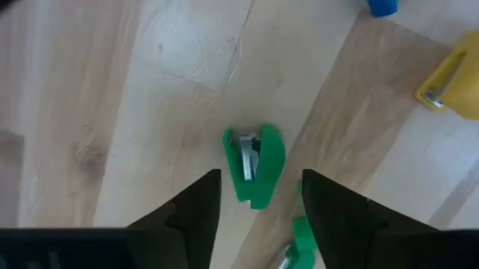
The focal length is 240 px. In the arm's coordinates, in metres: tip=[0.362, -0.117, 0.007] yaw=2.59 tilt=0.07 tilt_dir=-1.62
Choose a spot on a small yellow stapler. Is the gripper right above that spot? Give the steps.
Small yellow stapler: pixel (450, 88)
Going straight down, the gripper lands at: (263, 179)
Offset right in the image: about 0.071 m
Offset up in the image: about 0.040 m
Image right, in the arm's axes = (cos(yaw), sin(yaw)) = (cos(2.59), sin(2.59)) = (-0.852, 0.524)
Image up, in the arm's axes = (-sin(yaw), cos(yaw)) = (-0.524, -0.852)
Move = offset right * image right + offset up * image up = 0.071 * (-0.852, 0.524) + 0.040 * (-0.524, -0.852) = (-0.081, 0.003) m
New position = tip + move = (0.362, -0.117) + (-0.081, 0.003) = (0.281, -0.114) m
Distance to move = sqrt((-0.081)^2 + 0.003^2) = 0.081 m
Lined up (within 0.02 m)? 0.081 >= 0.02, so no
